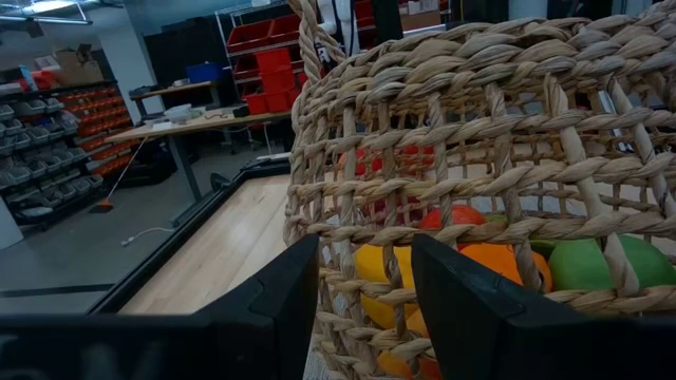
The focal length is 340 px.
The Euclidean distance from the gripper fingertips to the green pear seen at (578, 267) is 211 mm.
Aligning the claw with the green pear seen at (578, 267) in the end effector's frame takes 159 mm to the right and 78 mm down.
